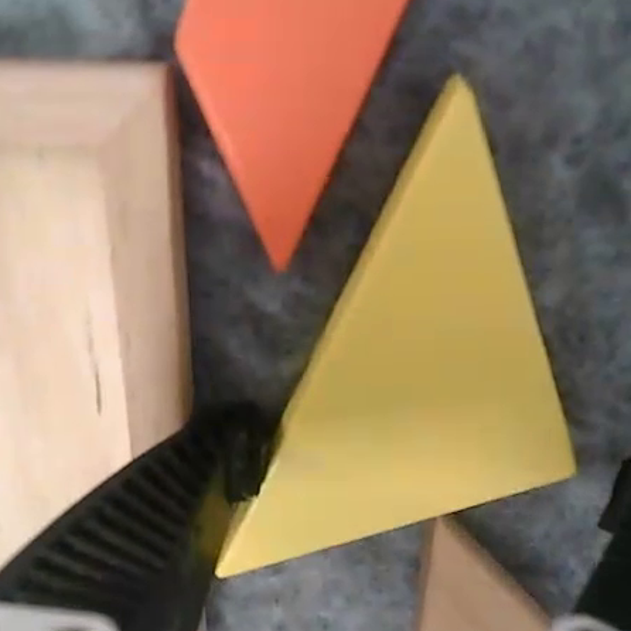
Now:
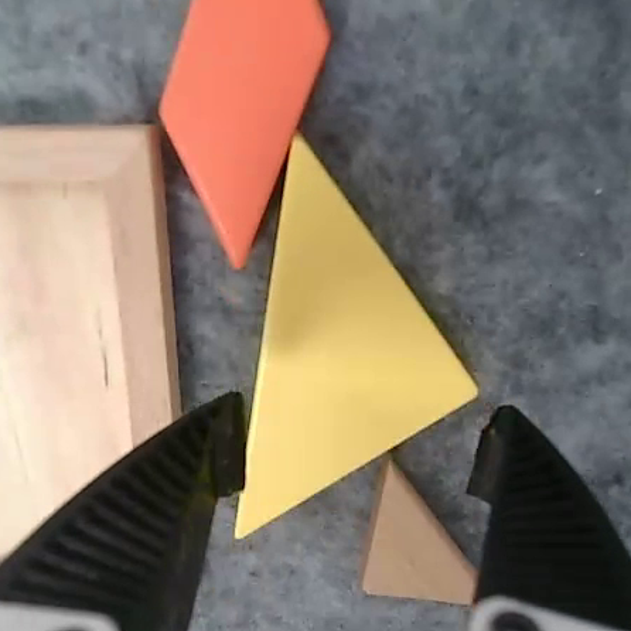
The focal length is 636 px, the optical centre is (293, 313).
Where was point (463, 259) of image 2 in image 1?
[581, 261]
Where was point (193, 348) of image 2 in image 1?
[211, 368]
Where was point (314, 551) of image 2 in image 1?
[356, 605]
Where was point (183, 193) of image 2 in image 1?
[204, 160]
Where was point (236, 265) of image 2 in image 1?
[275, 261]
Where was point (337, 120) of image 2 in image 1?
[428, 61]
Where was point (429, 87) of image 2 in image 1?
[566, 16]
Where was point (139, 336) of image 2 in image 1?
[142, 353]
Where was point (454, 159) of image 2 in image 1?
[592, 121]
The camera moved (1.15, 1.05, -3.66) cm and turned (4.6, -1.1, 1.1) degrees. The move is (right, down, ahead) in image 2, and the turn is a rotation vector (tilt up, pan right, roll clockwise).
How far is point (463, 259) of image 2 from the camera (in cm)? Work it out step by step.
Match in image 1: (581, 261)
Lens distortion: small
Without the rotation = (581, 261) rotated by (-4.6, 1.1, -1.1) degrees = (594, 306)
Disparity in x = 594 - 463 = 131 px
Pixels from centre = 594 - 293 = 301 px
Depth = (focal length × move right - pixels from centre × move ahead) / disparity = (636 × 1.15 - 301 × (-3.66)) / 131 = (731.4 - (-1101.66)) / 131 = 1833.06 / 131 = 14.0 cm
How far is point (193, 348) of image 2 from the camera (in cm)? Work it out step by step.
Match in image 1: (211, 368)
Lens distortion: small
Without the rotation = (211, 368) rotated by (-4.6, 1.1, -1.1) degrees = (224, 421)
Disparity in y = 421 - 348 = 73 px
Pixels from centre = 421 - 313 = 108 px
Depth = (focal length × move down - pixels from centre × move ahead) / disparity = (636 × 1.05 - 108 × (-3.66)) / 73 = (667.8 - (-395.28)) / 73 = 1063.08 / 73 = 14.6 cm
